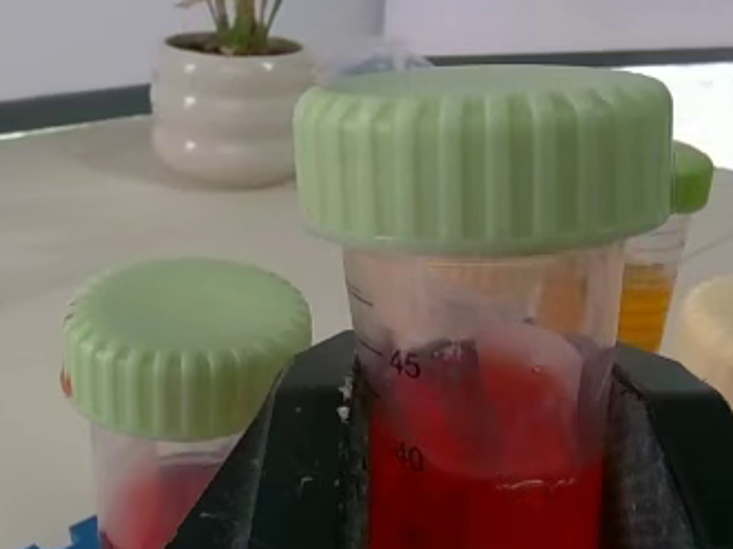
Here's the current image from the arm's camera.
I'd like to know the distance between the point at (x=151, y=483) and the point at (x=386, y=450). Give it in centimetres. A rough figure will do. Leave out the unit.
5
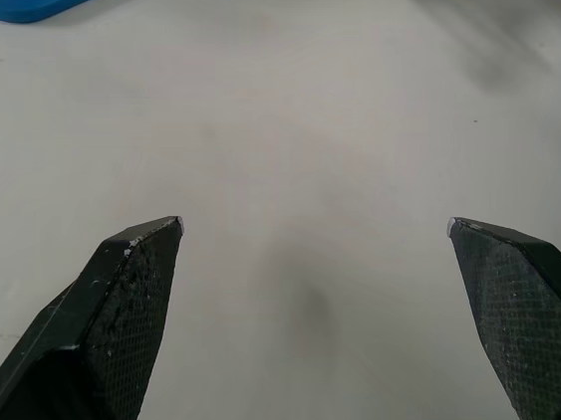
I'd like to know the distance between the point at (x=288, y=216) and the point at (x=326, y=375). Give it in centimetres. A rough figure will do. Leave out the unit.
5
